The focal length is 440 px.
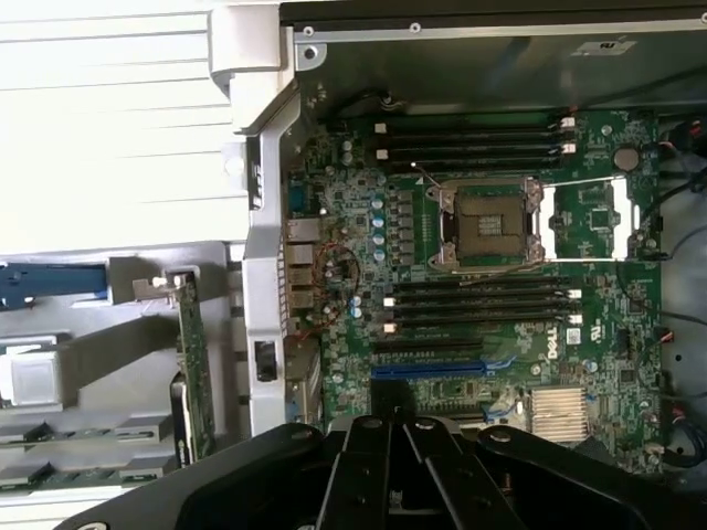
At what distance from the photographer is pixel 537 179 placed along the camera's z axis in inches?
14.07

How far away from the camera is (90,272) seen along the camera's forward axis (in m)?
0.318

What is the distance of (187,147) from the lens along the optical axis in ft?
1.212

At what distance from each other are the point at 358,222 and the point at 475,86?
0.438ft

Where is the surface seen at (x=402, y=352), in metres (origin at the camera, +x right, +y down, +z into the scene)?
(0.041, 0.069, 0.362)

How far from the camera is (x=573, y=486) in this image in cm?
8.5

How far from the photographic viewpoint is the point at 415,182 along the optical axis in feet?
1.178

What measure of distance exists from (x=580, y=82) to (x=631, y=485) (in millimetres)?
296

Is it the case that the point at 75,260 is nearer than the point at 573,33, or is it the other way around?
the point at 573,33

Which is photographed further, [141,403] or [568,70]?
[141,403]

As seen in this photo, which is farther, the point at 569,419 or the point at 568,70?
the point at 569,419

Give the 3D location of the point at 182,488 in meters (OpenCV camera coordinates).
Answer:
(-0.032, 0.042, 0.082)

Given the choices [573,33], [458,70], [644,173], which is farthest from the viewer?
[644,173]

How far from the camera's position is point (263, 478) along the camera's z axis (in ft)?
0.297

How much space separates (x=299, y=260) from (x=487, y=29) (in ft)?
0.643

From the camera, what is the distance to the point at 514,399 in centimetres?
36.7

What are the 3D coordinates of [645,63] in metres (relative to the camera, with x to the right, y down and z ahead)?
(0.185, -0.130, 0.271)

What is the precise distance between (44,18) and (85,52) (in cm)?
4.6

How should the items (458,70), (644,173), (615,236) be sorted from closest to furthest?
1. (458,70)
2. (615,236)
3. (644,173)

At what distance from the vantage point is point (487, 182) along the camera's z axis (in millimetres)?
357

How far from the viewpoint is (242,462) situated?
9.1cm

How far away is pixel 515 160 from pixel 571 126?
48mm

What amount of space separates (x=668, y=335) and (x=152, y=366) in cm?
42.7
